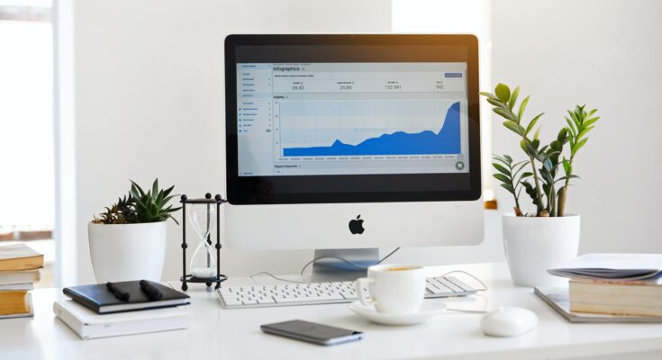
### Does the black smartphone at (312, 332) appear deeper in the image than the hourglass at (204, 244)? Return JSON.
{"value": false}

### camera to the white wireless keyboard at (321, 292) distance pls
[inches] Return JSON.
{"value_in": 74}

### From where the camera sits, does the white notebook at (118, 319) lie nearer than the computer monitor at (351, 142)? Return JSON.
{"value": true}

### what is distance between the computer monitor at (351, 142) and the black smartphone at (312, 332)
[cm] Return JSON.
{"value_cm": 61}

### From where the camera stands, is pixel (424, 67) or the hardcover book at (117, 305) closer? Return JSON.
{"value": "hardcover book at (117, 305)"}

